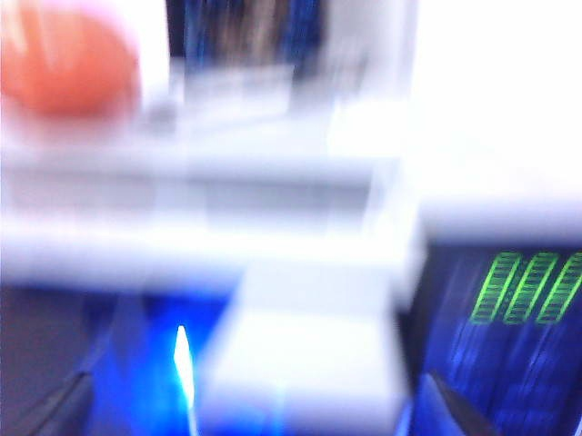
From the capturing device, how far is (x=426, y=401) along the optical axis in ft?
0.281

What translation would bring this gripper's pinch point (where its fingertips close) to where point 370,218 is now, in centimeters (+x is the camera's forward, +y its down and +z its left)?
(3.4, -3.7, -3.2)

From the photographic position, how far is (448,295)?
0.470 feet

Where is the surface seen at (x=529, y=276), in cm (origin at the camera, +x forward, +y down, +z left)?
(13.9, 2.0, -7.8)

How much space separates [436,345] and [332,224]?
0.217 feet

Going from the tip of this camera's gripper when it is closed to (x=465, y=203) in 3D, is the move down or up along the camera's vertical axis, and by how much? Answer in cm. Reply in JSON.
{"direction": "up", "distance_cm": 4.2}

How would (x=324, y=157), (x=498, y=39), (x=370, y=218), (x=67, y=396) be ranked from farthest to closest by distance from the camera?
(x=498, y=39) > (x=324, y=157) > (x=370, y=218) > (x=67, y=396)

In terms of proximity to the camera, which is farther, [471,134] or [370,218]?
[471,134]

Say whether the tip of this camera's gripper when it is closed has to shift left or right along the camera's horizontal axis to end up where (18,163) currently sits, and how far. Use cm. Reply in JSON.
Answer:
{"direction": "left", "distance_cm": 10.7}

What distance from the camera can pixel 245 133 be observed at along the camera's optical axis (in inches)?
8.47

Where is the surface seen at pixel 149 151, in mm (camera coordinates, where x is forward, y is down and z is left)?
(186, -29, 66)

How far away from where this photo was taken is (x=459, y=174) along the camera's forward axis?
159 millimetres

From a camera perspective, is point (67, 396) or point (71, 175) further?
point (71, 175)

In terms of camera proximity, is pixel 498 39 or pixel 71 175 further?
pixel 498 39

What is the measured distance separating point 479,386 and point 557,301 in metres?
0.045

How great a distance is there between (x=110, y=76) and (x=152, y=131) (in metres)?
0.033

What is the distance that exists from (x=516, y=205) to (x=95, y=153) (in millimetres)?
170

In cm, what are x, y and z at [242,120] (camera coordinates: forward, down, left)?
(24.3, -5.7, 3.2)

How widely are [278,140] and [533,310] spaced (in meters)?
0.128

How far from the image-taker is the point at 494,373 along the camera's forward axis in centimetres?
15.7

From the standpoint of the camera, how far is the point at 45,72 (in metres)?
0.178

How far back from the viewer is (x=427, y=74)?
1.609 ft

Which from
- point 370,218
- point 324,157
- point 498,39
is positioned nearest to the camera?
point 370,218

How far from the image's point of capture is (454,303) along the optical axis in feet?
0.475

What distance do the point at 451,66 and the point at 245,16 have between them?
0.274m

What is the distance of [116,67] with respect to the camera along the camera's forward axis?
0.197 meters

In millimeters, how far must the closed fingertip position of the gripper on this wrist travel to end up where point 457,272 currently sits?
79
